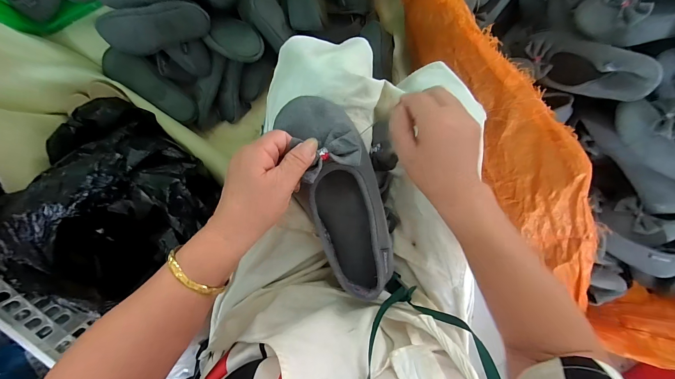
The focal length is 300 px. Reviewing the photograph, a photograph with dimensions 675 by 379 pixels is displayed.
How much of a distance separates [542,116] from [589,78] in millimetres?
142

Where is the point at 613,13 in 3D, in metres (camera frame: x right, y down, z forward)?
(0.478, -0.306, 0.521)

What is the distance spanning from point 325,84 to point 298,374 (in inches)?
11.11

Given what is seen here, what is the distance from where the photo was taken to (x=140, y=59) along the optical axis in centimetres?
68.2

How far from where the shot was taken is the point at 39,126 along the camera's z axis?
1.931 feet

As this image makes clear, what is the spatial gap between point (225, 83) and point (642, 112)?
821 millimetres

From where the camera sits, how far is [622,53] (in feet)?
1.621

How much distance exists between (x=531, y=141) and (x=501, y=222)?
306 mm

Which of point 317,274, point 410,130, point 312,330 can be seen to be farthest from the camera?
point 317,274

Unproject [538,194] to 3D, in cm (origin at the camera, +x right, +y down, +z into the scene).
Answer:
(35.3, 0.8, 52.6)

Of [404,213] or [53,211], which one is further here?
[53,211]

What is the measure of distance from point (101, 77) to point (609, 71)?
3.279ft

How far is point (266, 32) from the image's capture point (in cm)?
63.6

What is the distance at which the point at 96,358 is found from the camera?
0.239 meters

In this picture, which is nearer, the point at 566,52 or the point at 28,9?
the point at 566,52

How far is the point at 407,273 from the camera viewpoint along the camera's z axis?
1.297ft

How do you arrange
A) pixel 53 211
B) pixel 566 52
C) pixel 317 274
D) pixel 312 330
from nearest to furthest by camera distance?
1. pixel 312 330
2. pixel 317 274
3. pixel 53 211
4. pixel 566 52

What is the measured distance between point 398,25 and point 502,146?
17.40 inches

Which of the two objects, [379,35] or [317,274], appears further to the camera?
[379,35]

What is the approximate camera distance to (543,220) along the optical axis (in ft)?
1.778

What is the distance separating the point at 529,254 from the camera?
0.968 ft

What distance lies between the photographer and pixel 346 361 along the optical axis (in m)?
0.235

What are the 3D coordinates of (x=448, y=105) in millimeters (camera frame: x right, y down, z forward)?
(106, -81, 288)
